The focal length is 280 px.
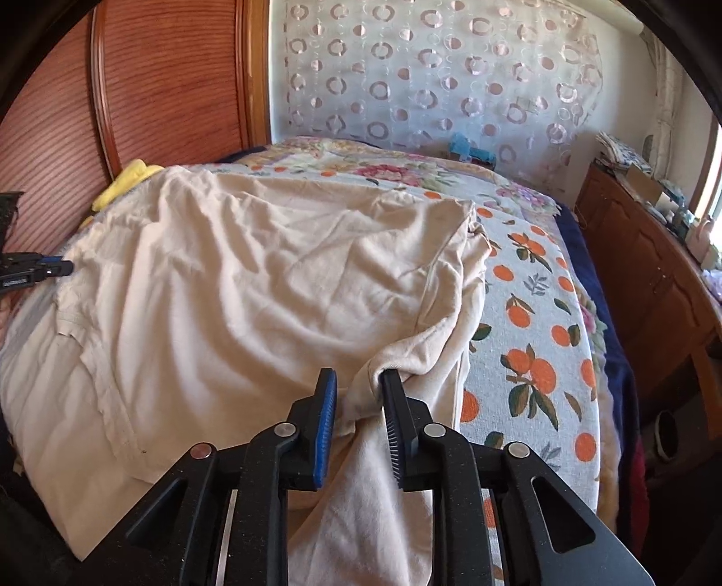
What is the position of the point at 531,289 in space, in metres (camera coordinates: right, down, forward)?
(0.167, -0.018, 0.234)

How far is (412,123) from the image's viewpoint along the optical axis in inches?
63.57

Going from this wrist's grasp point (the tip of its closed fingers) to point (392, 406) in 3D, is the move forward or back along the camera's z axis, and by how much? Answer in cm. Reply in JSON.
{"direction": "back", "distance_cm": 3.8}

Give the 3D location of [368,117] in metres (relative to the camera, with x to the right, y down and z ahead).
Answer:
(0.070, -1.381, 1.677)

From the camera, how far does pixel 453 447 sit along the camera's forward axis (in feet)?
0.223

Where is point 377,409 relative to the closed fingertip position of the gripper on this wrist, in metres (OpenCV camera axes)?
(0.007, 0.008, -0.012)

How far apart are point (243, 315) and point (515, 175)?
6.655 feet

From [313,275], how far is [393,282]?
0.203 feet

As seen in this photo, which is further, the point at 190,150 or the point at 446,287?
the point at 190,150

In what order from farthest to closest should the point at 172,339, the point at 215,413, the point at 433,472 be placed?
the point at 172,339 > the point at 215,413 > the point at 433,472

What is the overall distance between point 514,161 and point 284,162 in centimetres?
151.8

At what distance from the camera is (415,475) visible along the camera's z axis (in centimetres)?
6.5

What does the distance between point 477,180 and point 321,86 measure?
1.435 m

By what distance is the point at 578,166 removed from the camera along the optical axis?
1.292 metres

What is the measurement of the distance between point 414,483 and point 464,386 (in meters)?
0.116

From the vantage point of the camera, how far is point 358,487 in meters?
0.102

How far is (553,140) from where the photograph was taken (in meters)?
1.265

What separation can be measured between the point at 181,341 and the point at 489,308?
24.4cm

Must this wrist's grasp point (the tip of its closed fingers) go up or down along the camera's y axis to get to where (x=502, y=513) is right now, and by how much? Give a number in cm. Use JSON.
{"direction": "down", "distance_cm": 1.9}

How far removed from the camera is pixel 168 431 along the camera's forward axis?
5.24 inches

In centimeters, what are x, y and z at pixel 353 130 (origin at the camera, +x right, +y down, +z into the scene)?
(-4.2, -132.9, 178.8)

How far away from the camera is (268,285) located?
0.695 feet

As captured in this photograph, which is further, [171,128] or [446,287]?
[171,128]

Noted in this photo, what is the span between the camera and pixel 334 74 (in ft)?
4.852

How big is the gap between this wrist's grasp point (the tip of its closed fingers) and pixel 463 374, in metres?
0.075

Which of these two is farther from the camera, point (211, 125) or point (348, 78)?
point (348, 78)

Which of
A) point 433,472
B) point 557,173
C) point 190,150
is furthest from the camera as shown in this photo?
point 557,173
